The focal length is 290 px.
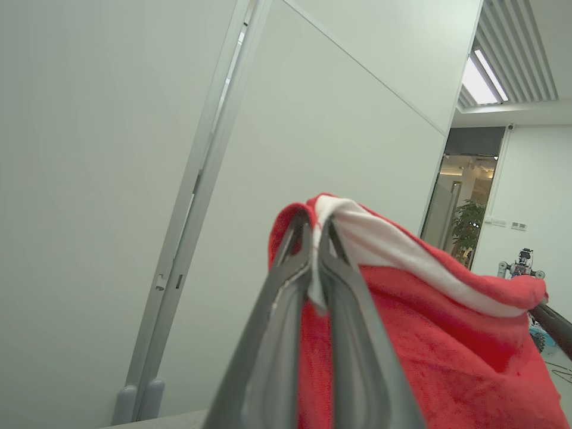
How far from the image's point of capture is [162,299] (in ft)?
2.085

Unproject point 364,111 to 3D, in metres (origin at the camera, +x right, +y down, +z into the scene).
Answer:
(0.216, -0.285, 0.779)

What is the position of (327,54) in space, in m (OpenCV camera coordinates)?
(0.100, -0.386, 0.680)

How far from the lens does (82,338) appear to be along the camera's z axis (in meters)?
0.565

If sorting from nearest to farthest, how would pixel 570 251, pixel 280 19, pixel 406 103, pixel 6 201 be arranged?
pixel 6 201, pixel 280 19, pixel 406 103, pixel 570 251

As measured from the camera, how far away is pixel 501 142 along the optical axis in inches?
101.82

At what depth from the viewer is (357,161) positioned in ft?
2.661

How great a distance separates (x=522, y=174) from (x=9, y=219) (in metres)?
3.185

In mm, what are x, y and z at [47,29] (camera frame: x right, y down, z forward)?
(-341, -265, 407)

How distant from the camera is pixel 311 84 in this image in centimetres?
68.1

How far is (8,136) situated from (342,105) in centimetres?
65.6

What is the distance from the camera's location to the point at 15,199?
0.440 meters

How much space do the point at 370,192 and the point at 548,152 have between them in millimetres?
2429

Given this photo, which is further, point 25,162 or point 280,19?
point 280,19

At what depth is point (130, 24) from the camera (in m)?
0.468

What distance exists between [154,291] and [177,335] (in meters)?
0.130

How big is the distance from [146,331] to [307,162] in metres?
0.529

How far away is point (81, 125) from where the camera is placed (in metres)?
0.470

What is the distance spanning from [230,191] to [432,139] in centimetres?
72.3

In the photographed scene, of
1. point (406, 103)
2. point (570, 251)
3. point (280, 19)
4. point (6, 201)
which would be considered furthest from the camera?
point (570, 251)

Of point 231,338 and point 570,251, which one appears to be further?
point 570,251

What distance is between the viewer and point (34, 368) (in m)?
0.521

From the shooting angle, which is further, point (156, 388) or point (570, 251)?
point (570, 251)
